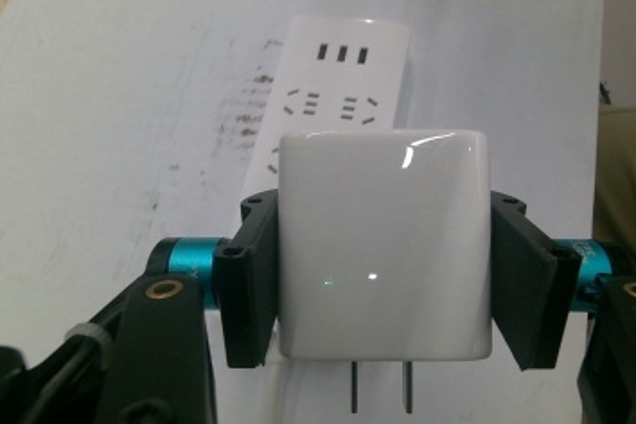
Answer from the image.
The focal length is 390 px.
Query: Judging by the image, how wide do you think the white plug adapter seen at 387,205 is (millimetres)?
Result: Approx. 47 millimetres.
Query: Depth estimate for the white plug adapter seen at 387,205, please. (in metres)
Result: Approx. 0.086 metres.
